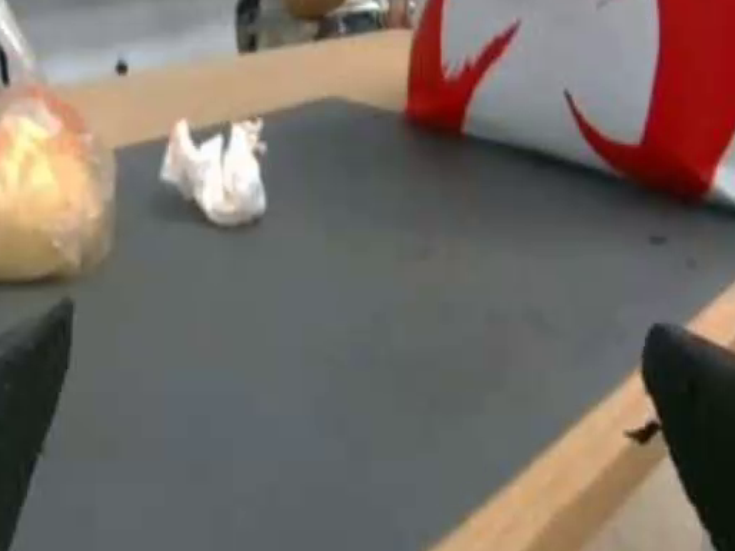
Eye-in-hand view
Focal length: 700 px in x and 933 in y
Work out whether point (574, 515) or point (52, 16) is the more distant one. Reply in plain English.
Looks like point (52, 16).

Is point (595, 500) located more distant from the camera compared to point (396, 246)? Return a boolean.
False

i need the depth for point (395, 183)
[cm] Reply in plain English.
It's about 46.5 centimeters away.

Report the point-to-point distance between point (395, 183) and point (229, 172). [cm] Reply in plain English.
It's about 12.3 centimeters.

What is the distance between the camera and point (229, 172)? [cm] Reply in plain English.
Maybe 38.6 centimeters.

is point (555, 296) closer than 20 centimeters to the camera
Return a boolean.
False

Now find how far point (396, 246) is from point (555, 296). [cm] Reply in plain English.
That's roughly 8.6 centimeters.

